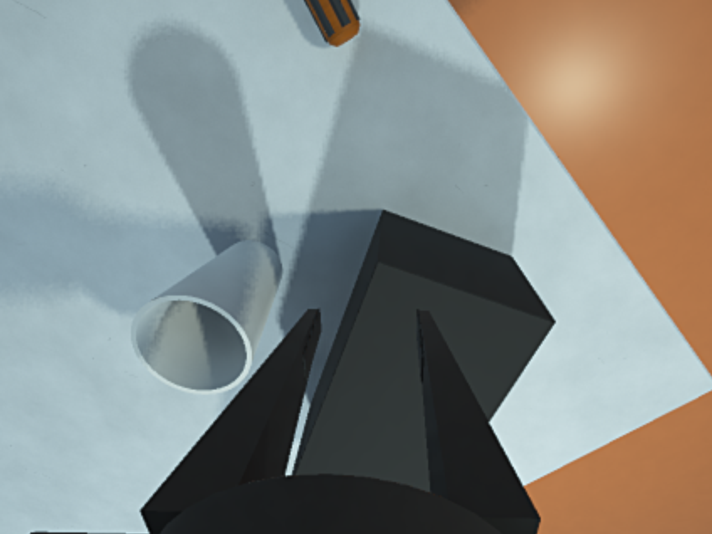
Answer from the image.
Which of these two is further from the camera: the cup located at (200, 333), the box located at (383, 348)? -> The cup, by depth.
Is the surface at (376, 175) less than 40 cm away from where the picture was taken? Answer yes or no. -> yes
How far apart are the cup located at (200, 333) and the box located at (383, 348) in real space, point to point? No need to be exact. -> I get 13 cm.
Would you say the surface at (407, 472) lies more than 10 cm from where the camera is? Answer yes or no. -> yes
camera to the surface at (699, 261) distance pls
No need to be exact. -> 100 cm from the camera.
Of the surface at (437, 170) and the surface at (91, 460), is the latter farther from the camera? Answer yes or no. -> yes
So how far away from us is the surface at (669, 291) in this picture? No need to be exact. -> About 104 cm.
